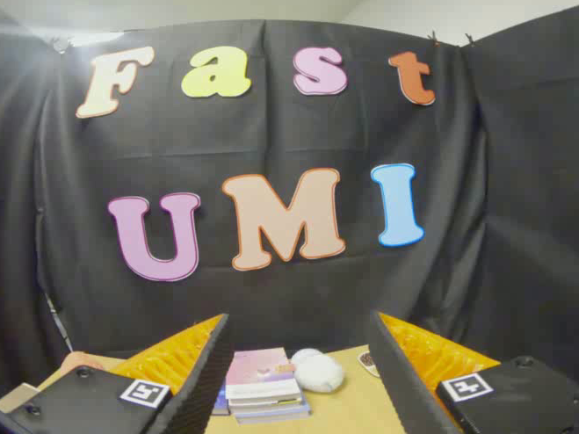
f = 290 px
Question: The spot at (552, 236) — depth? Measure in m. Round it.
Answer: 0.66

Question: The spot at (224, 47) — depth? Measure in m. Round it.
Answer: 0.85

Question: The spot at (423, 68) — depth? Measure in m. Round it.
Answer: 0.95

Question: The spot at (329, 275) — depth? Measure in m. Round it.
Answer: 0.91

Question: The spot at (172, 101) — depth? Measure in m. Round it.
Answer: 0.84

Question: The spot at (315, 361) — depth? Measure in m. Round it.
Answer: 0.60

